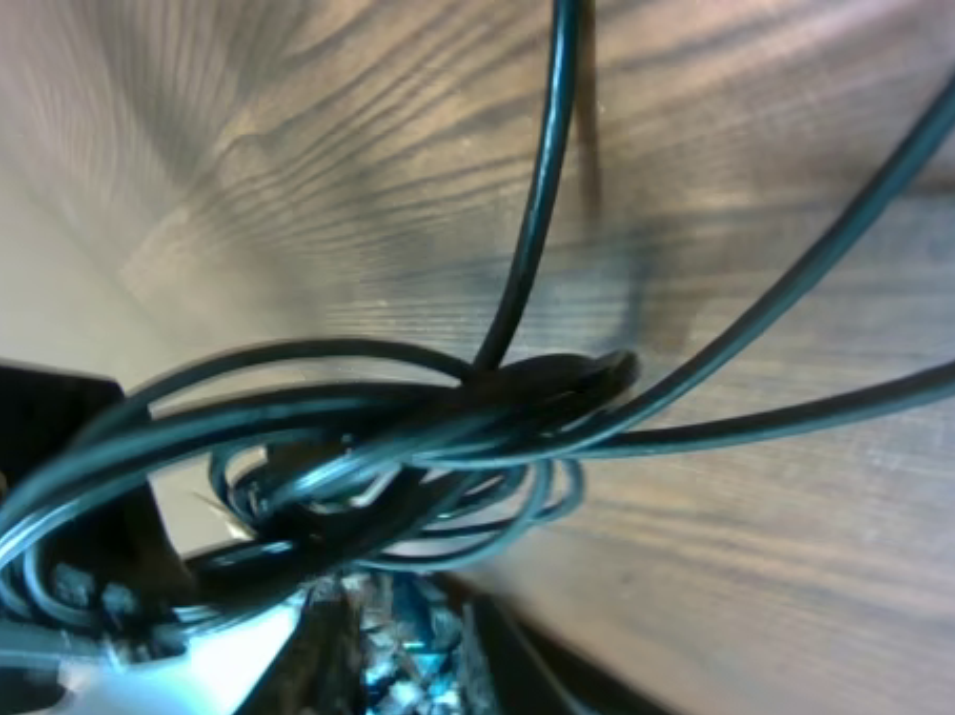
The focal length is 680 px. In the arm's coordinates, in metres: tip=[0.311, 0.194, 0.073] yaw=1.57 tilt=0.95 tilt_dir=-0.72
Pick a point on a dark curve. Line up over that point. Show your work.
Dark curve: at (434, 448)
Going straight down, the gripper lands at: (738, 267)
Gap right in the image ≈ -0.020 m
Gap up in the image ≈ -0.015 m
Image right, in the arm's axes = (cos(yaw), sin(yaw)) = (cos(1.57), sin(1.57)) = (0.001, 1.000)
Image up, in the arm's axes = (-sin(yaw), cos(yaw)) = (-1.000, 0.001)
Move = gap right · image right + gap up · image up = -0.020 · (0.001, 1.000) + (-0.015) · (-1.000, 0.001) = (0.015, -0.020) m
Goal = tip + move = (0.311, 0.194) + (0.015, -0.020) = (0.326, 0.174) m
Distance to move = √(0.015² + (-0.020)²) = 0.025 m
Already lined up (within 0.02 m)? 0.025 ≥ 0.02, so no
